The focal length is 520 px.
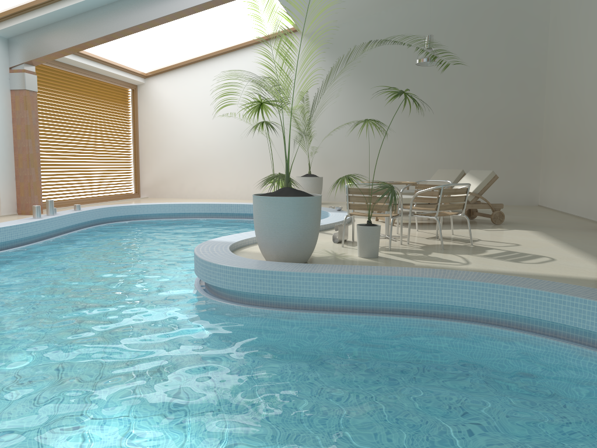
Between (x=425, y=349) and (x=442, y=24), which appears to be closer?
(x=425, y=349)

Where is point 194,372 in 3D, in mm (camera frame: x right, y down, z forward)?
(-598, 852, 2969)

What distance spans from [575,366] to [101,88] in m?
12.2

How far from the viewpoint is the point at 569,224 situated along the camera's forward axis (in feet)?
27.3

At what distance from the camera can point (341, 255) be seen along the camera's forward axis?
5.34 meters

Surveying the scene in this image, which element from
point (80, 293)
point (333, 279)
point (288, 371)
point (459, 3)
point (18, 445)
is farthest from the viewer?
point (459, 3)

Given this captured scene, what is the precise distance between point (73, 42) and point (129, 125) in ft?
17.4

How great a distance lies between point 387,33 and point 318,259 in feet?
29.8

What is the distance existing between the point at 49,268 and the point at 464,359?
4686mm

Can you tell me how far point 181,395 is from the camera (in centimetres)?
267

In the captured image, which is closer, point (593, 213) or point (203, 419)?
point (203, 419)

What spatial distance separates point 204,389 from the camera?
9.01ft

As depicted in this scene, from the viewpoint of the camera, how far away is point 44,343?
342 cm

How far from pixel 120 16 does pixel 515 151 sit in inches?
356

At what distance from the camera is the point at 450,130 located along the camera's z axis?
40.9 ft

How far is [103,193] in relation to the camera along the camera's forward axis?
12.8m

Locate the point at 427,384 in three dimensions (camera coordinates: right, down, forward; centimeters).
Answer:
(71, 88, 283)

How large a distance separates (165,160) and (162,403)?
1199 centimetres

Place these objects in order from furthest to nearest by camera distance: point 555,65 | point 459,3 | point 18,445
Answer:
point 459,3 > point 555,65 > point 18,445

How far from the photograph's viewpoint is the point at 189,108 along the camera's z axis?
44.8ft

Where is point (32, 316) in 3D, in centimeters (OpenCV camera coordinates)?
(-207, 72, 403)

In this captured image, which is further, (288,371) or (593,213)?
(593,213)

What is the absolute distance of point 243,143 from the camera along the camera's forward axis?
1347 centimetres
